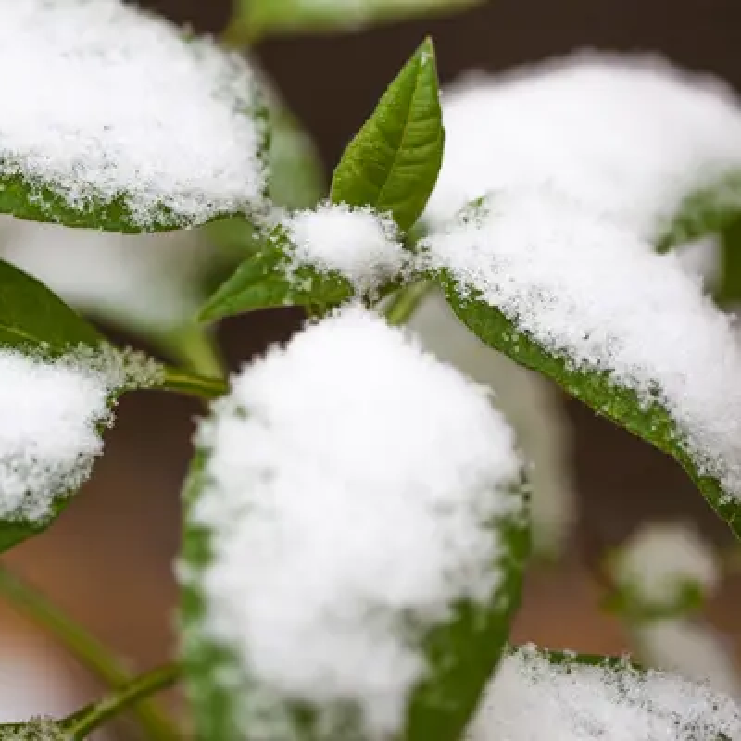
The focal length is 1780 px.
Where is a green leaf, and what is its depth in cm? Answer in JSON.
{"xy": [397, 147], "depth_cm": 18.6}
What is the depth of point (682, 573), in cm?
27.0
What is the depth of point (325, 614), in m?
0.152
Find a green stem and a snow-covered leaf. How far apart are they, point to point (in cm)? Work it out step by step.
Green stem: pixel (193, 384), depth: about 20.2 cm
Snow-covered leaf: pixel (349, 541), depth: about 15.4 cm
Difference in the image plane: about 1.9 cm
Depth difference = 20.2 - 15.4 = 4.8 cm
Total distance = sqrt(difference in the image plane^2 + depth difference^2) = sqrt(1.9^2 + 4.8^2) = 5.2 cm
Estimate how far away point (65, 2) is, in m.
0.213
